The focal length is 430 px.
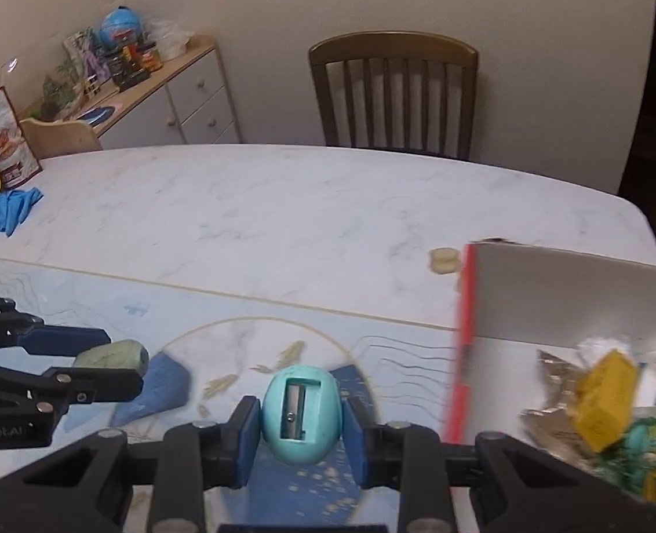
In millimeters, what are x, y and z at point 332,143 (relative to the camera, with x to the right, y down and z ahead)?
(17, -375, 1285)

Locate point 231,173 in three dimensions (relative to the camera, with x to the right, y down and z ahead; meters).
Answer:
(-0.144, -0.143, 0.634)

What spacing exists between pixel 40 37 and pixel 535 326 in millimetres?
1329

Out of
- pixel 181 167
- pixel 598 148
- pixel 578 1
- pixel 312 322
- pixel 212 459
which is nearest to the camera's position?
pixel 212 459

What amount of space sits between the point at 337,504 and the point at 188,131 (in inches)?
43.63

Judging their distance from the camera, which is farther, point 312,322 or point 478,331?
point 312,322

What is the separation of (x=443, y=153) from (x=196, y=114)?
0.73 metres

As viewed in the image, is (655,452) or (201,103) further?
(201,103)

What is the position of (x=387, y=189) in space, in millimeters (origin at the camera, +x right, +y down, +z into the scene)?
(78, -102, 558)

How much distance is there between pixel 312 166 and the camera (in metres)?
0.62

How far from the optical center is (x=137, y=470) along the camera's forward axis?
0.08m

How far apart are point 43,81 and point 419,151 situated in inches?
42.80

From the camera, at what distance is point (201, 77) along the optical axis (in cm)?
117.8

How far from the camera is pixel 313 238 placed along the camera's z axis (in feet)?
1.66

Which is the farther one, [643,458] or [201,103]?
[201,103]

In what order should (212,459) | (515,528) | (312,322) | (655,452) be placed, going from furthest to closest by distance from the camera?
(312,322), (655,452), (212,459), (515,528)

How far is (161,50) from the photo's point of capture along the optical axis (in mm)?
1105

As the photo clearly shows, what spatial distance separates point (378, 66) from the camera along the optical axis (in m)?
1.13

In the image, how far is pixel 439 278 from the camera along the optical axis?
1.435ft

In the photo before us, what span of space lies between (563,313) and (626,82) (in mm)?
1085

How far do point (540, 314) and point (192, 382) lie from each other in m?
0.32

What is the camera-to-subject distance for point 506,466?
74 millimetres

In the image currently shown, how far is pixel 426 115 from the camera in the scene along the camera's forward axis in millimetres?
1177
